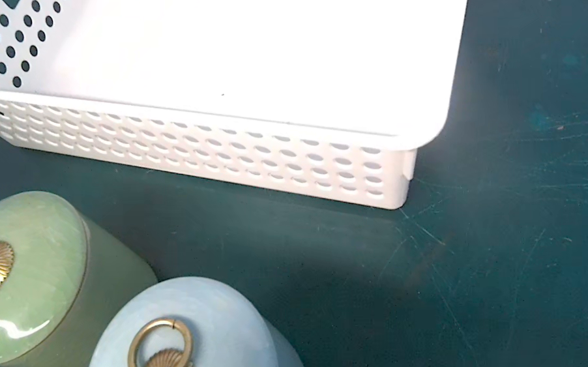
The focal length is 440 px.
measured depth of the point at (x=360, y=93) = 31.6 centimetres
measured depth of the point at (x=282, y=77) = 33.5 centimetres
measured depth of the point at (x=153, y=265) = 28.1 centimetres
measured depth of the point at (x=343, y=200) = 27.1 centimetres
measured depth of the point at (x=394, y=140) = 20.7 centimetres
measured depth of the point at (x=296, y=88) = 32.8 centimetres
